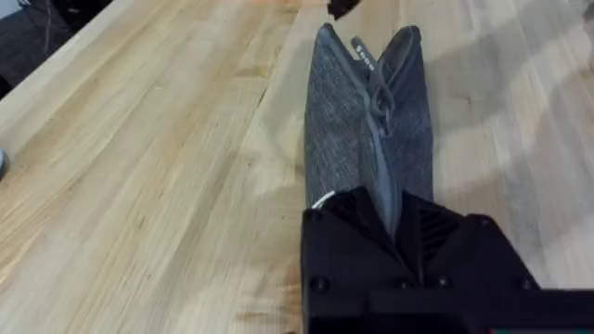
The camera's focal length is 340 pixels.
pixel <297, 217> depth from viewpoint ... 26.9 centimetres.
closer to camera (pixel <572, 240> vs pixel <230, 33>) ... Pixel <572, 240>.
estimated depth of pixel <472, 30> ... 41.5 centimetres.
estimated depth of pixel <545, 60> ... 36.6 centimetres.
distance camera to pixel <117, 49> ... 45.8 centimetres.
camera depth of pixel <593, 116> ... 31.0 centimetres.
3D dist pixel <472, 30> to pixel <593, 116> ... 17.1 centimetres.
